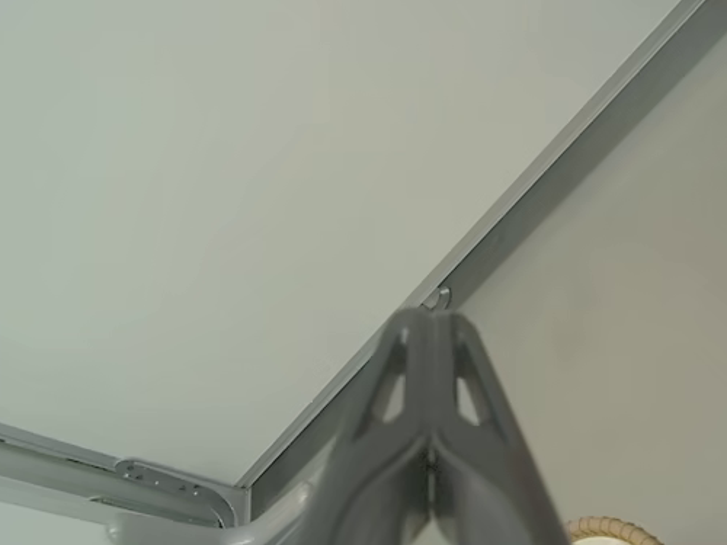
Q: Please report the distance between the lens and the point at (265, 2). [millimetres] Just the number.
A: 602
Q: Is the point at (260, 484) or is the point at (636, 371) the farther one from the camera?
A: point at (260, 484)
Q: From this vantage point, how far off is the point at (704, 118)? [millimetres] Just the number.
A: 665
Q: What is the depth value of the point at (451, 15)? [millimetres] Just the number.
A: 625
Q: Could you check if the point at (355, 93) is closer to the camera than 300 millimetres? Write 1 for yes and 0 for no.
A: 0
